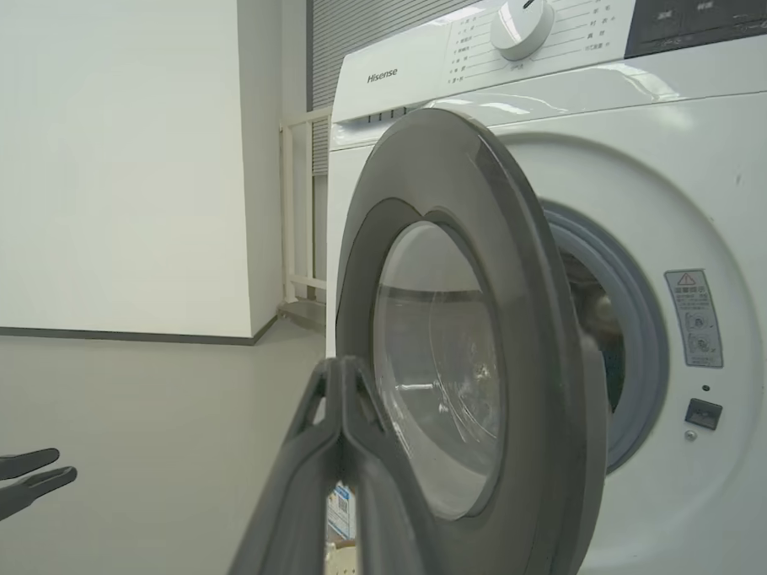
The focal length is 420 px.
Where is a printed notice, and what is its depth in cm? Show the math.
Position in the image: (689, 287)
Edge pixels: (685, 271), (707, 367)
Apparent size = sqrt((707 - 685)^2 + (367 - 271)^2) = 98 px
Actual size ≈ 7.5 cm
Depth = focal length * actual size / apparent size = 420 * 7.5 / 98 = 32.1 cm
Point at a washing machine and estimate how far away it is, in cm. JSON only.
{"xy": [599, 153], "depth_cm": 33.7}
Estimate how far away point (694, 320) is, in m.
0.308
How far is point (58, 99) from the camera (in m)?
1.540
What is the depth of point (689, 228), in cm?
29.9
